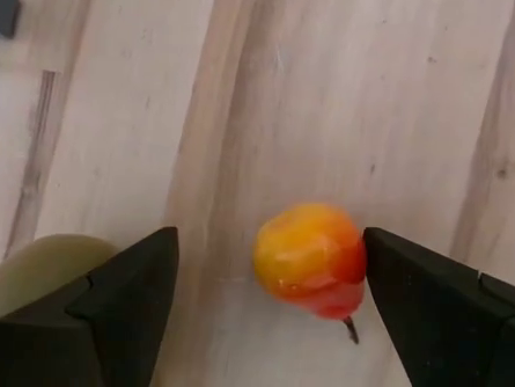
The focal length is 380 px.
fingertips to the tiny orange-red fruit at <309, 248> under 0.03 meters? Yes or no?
Yes.
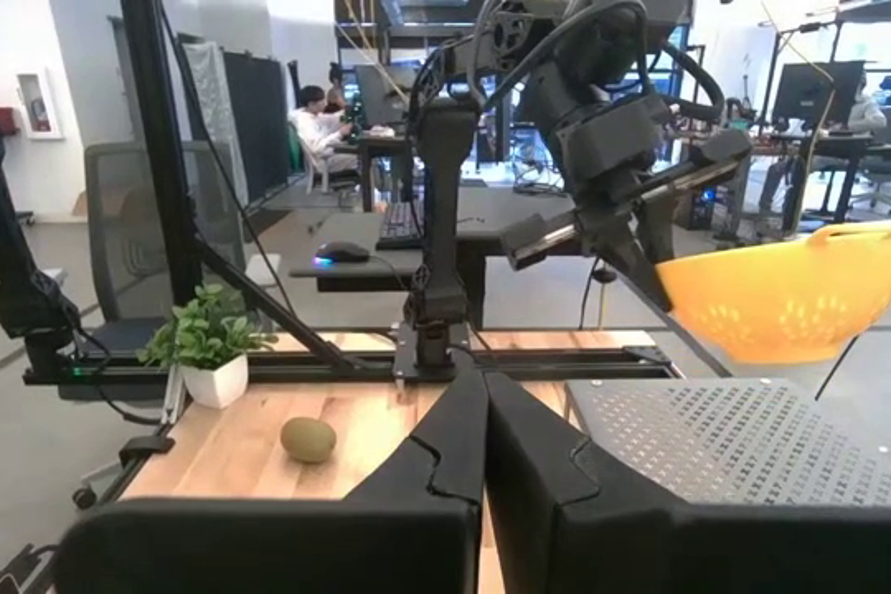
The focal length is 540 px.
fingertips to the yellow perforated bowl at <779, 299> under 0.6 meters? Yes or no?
Yes.
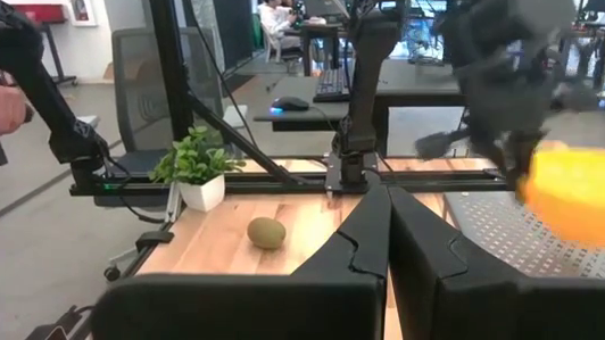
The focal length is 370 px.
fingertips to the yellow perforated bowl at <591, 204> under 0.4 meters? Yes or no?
Yes.
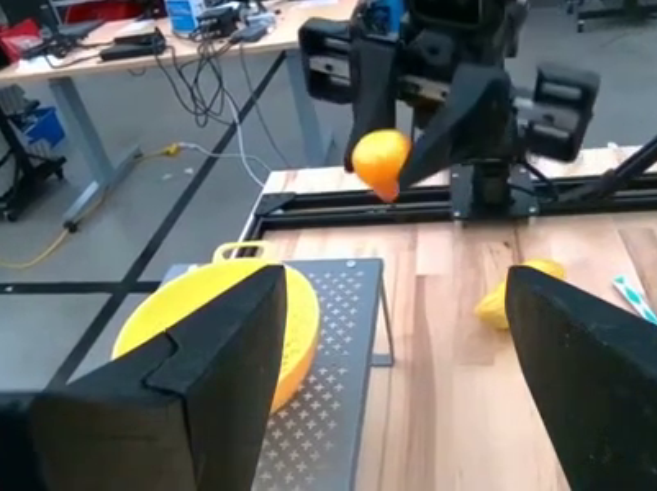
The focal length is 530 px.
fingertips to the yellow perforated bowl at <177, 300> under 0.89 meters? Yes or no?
Yes.
